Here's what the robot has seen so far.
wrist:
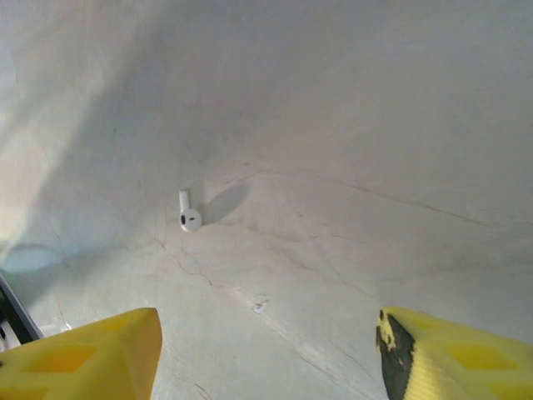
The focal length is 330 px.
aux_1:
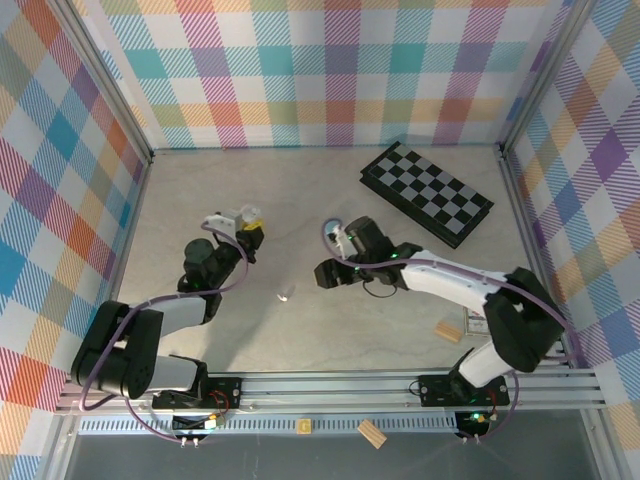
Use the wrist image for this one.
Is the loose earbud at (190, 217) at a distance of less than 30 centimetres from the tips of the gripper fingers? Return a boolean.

true

